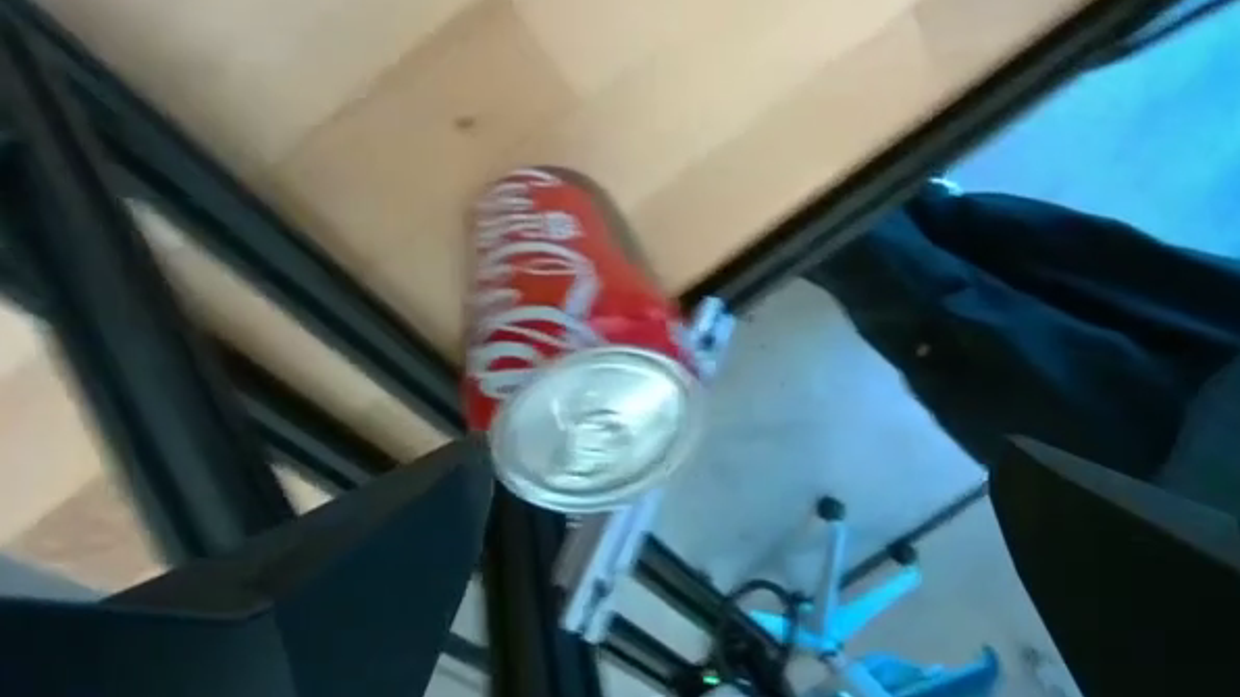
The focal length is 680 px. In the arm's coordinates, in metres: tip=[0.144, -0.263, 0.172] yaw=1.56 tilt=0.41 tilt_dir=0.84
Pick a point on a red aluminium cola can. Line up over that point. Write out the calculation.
Red aluminium cola can: pixel (562, 360)
Spot straight below the gripper: (544, 125)
Error right in the image ≈ -0.018 m, ignoring height (the point only appears right of the landing spot because of the viewpoint)
Error up in the image ≈ -0.016 m
Image right, in the arm's axes = (cos(yaw), sin(yaw)) = (cos(1.56), sin(1.56)) = (0.011, 1.000)
Image up, in the arm's axes = (-sin(yaw), cos(yaw)) = (-1.000, 0.011)
Move = error right * image right + error up * image up = -0.018 * (0.011, 1.000) + (-0.016) * (-1.000, 0.011) = (0.016, -0.018) m
Goal = tip + move = (0.144, -0.263) + (0.016, -0.018) = (0.160, -0.281) m
Distance to move = sqrt(0.016^2 + (-0.018)^2) = 0.024 m
Lined up before moving (within 0.02 m)? 0.024 >= 0.02, so no
